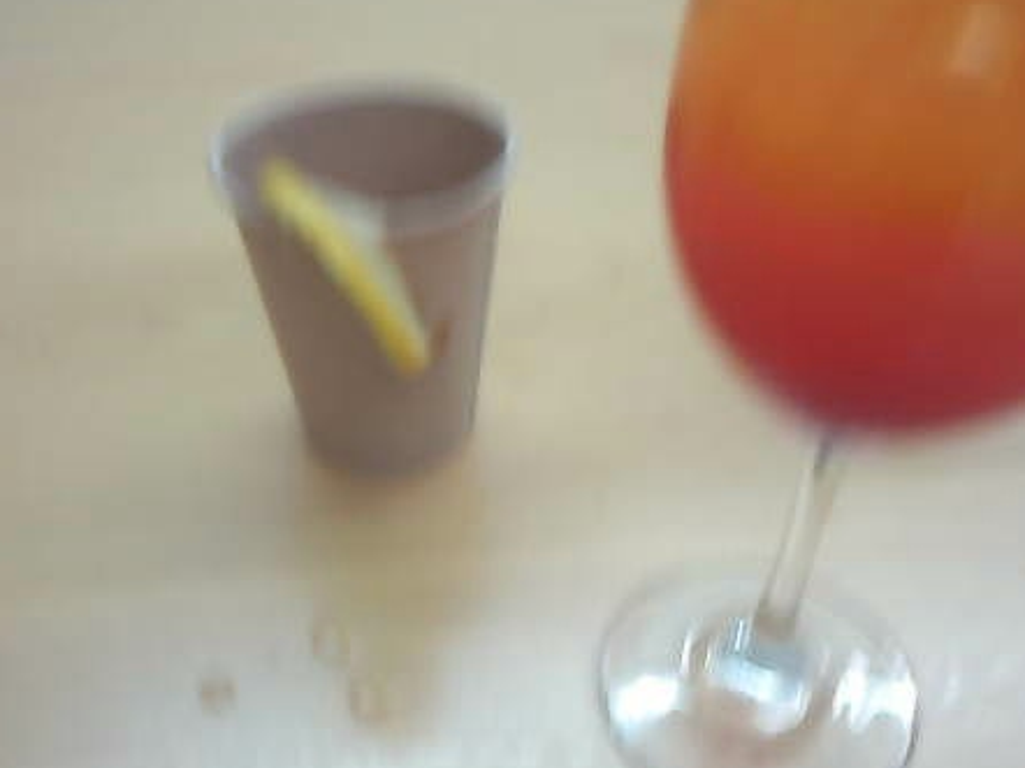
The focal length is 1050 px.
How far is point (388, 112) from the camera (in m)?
0.290
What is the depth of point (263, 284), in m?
0.261
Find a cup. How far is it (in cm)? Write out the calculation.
Position in the image: (423, 149)
Edges: (361, 87), (361, 472)
Size in pixels = 472 - 87 = 385 px
Actual size ≈ 10.6 cm
Distance = focal length * actual size / size in pixels = 1050 * 10.6 / 385 = 28.9 cm
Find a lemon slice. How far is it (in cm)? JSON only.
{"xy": [339, 226], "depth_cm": 21.7}
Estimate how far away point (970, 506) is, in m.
0.298
